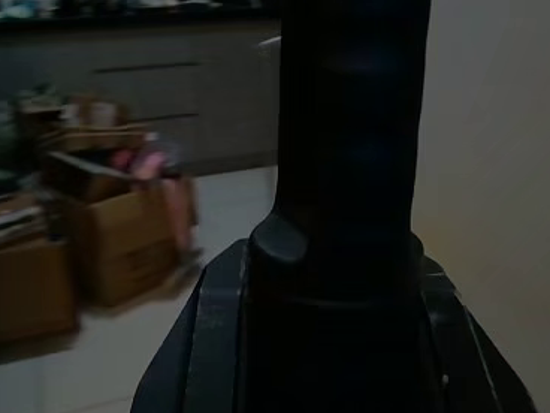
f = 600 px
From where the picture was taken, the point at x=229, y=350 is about 2.9 in away.
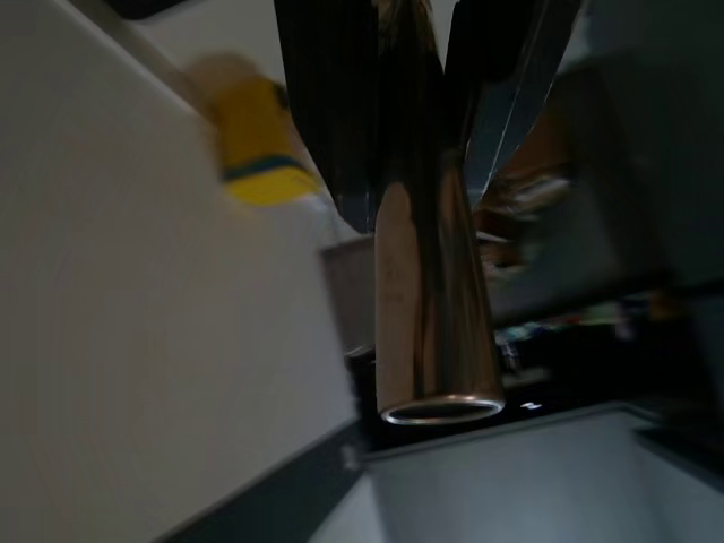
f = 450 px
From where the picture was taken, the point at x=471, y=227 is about 2.7 in away.
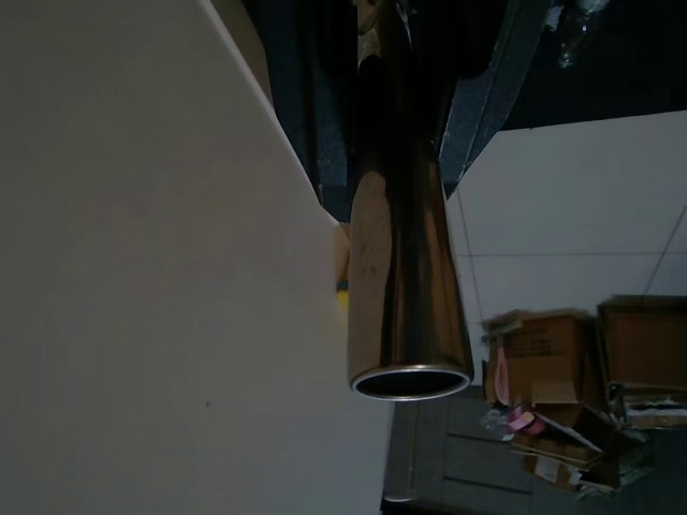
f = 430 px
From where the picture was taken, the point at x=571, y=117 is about 35.9 in away.
